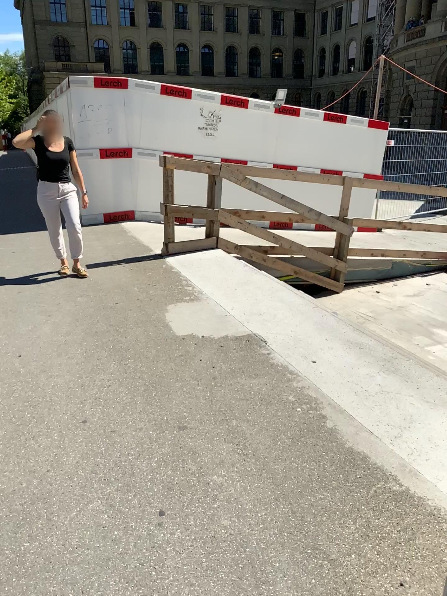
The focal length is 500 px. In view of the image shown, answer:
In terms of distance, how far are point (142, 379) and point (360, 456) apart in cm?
130

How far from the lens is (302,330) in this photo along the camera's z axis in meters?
3.45

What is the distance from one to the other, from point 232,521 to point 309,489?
1.15 feet

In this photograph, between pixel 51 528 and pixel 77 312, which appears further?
pixel 77 312

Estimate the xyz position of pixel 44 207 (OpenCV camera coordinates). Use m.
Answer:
(-1.75, -0.86, 4.82)

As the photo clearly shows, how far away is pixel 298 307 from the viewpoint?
12.7ft

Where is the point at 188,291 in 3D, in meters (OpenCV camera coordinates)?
(-0.31, -0.05, 4.34)

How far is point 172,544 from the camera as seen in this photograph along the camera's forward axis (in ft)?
5.66

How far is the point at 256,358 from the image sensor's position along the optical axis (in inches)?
121

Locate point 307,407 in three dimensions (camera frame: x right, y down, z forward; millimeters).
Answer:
(422, 566, 2533)

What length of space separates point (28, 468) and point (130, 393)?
0.70 m

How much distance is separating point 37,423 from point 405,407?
6.02 feet

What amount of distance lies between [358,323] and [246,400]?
1.30m

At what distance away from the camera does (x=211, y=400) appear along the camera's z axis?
263 cm

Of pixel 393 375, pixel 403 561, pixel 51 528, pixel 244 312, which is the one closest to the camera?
pixel 403 561

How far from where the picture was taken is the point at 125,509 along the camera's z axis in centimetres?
189

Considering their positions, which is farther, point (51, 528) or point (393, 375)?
point (393, 375)

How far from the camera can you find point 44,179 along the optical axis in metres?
4.73

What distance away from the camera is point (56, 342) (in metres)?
3.38

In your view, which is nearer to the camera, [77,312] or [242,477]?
[242,477]

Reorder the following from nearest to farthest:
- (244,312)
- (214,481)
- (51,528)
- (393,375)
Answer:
(51,528) < (214,481) < (393,375) < (244,312)

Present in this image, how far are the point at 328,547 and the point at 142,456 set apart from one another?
89cm

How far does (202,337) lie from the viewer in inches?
134
